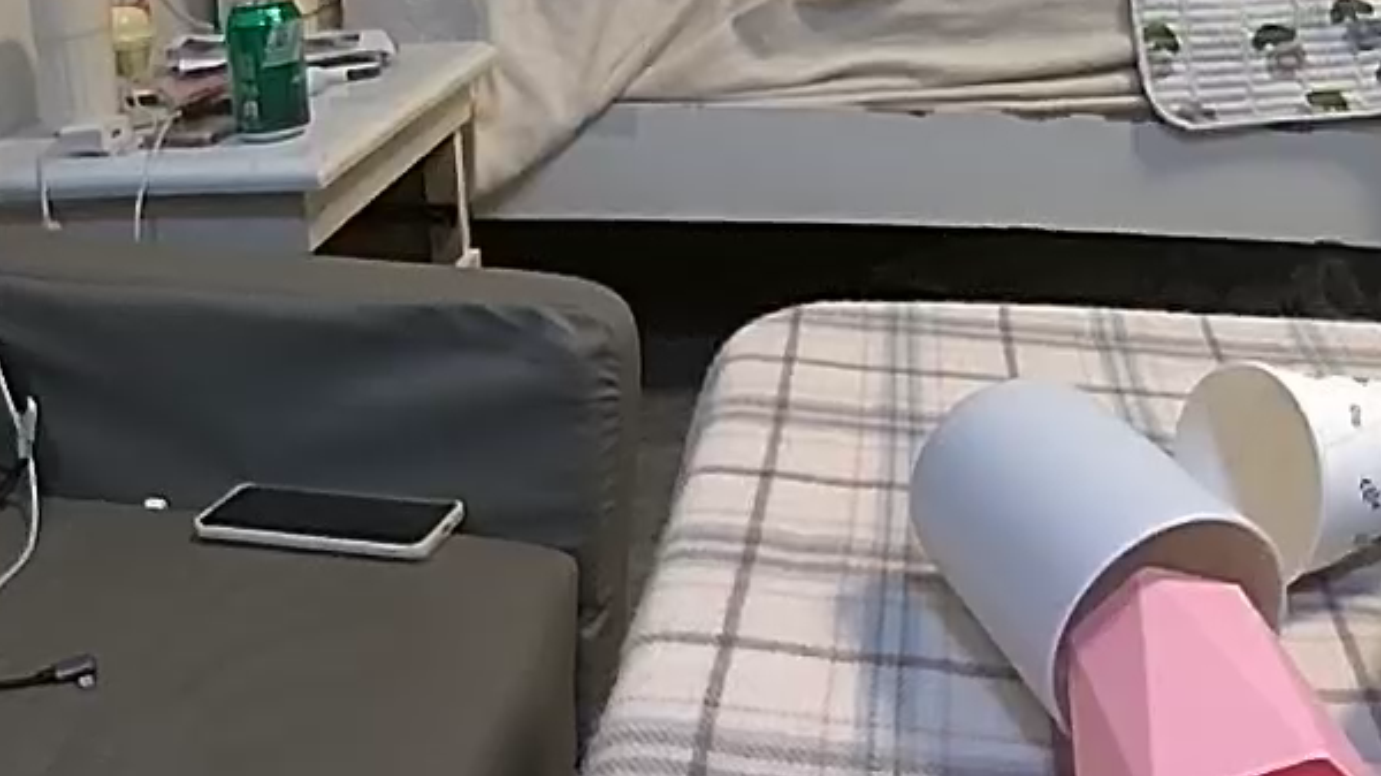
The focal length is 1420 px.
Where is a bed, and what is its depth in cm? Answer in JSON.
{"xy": [1027, 19], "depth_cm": 149.4}
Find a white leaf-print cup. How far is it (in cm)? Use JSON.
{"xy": [1338, 457], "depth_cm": 40.7}
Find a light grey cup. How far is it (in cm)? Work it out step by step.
Position in the image: (1073, 549)
Edges: (983, 625), (1177, 465)
Apparent span = √((1177 - 983)² + (625 - 465)²) = 251 px
True span ≈ 6.5 cm
Distance from the camera = focal length × true span / apparent span = 1420 × 6.5 / 251 = 36.8 cm
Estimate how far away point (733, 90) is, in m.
1.519
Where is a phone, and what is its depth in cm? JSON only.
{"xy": [330, 519], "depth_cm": 84.2}
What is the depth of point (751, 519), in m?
0.473
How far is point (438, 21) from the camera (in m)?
1.501
